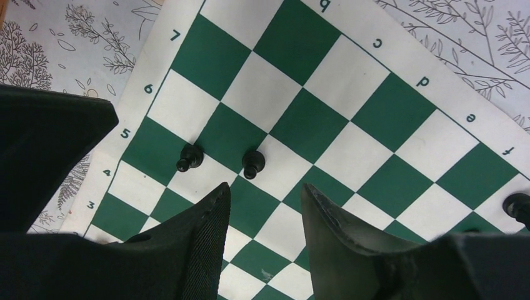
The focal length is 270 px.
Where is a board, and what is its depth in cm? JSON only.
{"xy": [297, 79], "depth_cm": 16.3}
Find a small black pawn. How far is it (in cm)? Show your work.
Location: (192, 156)
Opposite edges: (180, 156), (200, 163)
Span in pixels = sqrt((200 - 180)**2 + (163 - 156)**2) = 21 px
Real span ~ 1.4 cm
Depth = focal length * real span / span in pixels = 270 * 1.4 / 21 = 18.0 cm
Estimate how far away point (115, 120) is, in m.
0.12
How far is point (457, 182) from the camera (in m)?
0.18
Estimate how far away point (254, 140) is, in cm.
18.0
